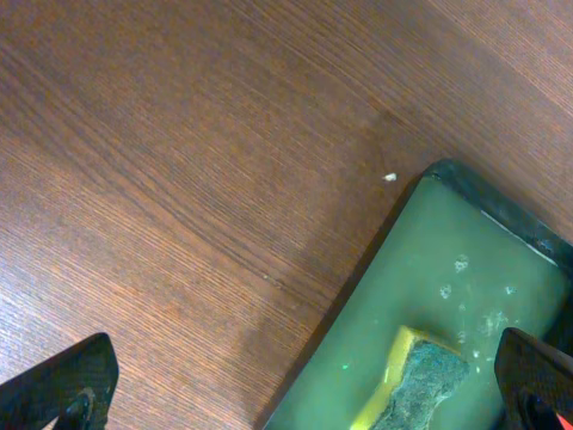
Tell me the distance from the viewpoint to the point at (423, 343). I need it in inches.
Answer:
about 11.4 inches
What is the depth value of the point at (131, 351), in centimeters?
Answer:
about 28.7 centimeters
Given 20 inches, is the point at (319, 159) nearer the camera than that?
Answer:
yep
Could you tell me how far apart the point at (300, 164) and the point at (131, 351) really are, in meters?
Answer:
about 0.187 meters
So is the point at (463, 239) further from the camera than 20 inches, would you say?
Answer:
nope
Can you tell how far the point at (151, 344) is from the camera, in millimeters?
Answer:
about 289 millimeters
